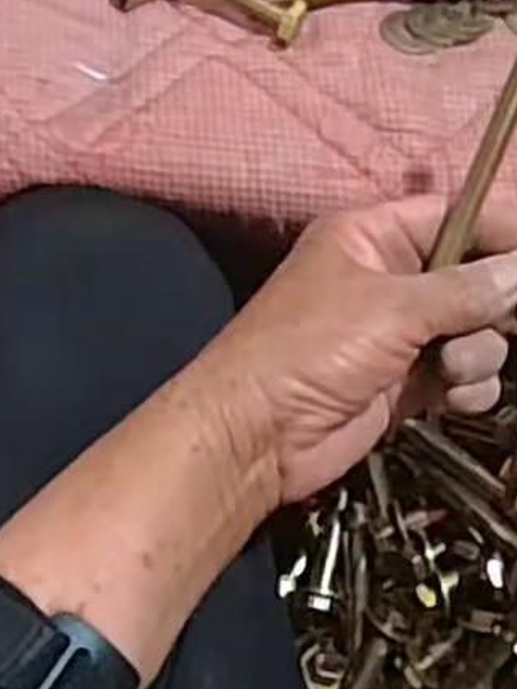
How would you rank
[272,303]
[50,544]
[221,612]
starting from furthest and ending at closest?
[221,612], [272,303], [50,544]

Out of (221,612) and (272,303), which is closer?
(272,303)

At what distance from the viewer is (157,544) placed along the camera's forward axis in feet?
1.027

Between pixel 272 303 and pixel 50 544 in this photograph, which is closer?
pixel 50 544

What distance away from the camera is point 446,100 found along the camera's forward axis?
431 mm

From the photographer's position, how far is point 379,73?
43.5cm

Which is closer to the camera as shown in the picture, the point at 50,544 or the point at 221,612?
the point at 50,544

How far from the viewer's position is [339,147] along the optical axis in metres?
0.418

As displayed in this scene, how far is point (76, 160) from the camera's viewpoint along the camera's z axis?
41.0 cm

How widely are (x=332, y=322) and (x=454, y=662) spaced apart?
0.237 m

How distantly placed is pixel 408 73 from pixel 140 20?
4.34 inches

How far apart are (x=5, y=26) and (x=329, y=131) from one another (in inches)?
5.37

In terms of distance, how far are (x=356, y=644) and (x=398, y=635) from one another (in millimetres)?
22

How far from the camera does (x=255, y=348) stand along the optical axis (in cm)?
33.5

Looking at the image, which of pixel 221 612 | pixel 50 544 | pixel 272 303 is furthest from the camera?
pixel 221 612

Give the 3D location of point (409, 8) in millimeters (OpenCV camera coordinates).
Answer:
(63, -139, 454)

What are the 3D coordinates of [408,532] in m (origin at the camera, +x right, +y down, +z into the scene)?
(0.070, 0.088, 0.508)

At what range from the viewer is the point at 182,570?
32.3 cm

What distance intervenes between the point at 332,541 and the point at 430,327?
0.706 feet

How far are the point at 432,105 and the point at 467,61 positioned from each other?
2.6cm

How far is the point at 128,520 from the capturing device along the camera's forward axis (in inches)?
12.31

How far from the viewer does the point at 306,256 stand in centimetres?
35.7

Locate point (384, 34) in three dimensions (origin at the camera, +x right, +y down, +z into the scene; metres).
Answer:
(0.051, -0.126, 0.445)
